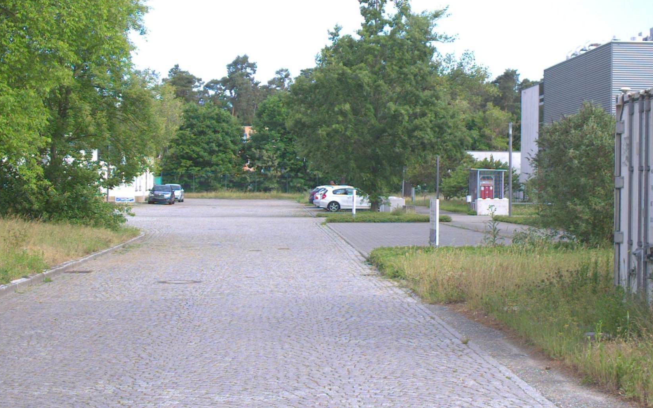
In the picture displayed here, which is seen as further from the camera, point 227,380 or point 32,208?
point 32,208

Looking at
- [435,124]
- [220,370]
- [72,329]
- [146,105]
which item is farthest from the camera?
[435,124]

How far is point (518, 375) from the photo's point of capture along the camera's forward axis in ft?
37.6

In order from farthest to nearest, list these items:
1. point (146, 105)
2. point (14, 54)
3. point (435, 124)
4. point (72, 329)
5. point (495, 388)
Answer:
point (435, 124) > point (146, 105) > point (14, 54) > point (72, 329) > point (495, 388)

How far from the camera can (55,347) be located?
537 inches

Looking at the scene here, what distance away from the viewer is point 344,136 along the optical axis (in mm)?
64161

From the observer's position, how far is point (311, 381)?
11.1 meters

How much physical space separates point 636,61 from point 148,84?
1456 inches

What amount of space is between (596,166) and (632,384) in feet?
59.3

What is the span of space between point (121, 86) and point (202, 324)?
22.1 m

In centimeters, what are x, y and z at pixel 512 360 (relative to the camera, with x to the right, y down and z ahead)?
(171, 143, 1245)

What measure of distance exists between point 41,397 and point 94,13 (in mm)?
20709

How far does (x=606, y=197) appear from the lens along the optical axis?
28.0 m

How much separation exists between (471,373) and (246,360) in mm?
2177

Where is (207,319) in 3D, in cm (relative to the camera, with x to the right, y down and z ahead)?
(-143, 138, 1623)

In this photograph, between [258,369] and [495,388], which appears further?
[258,369]

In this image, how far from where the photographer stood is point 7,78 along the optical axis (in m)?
28.4

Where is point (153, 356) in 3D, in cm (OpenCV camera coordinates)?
(-163, 143, 1274)

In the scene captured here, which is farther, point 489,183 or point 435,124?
point 489,183

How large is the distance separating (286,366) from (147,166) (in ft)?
86.3

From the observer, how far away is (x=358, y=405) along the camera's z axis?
9.86 m

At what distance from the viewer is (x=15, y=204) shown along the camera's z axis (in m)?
38.2

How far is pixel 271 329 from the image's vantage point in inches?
594
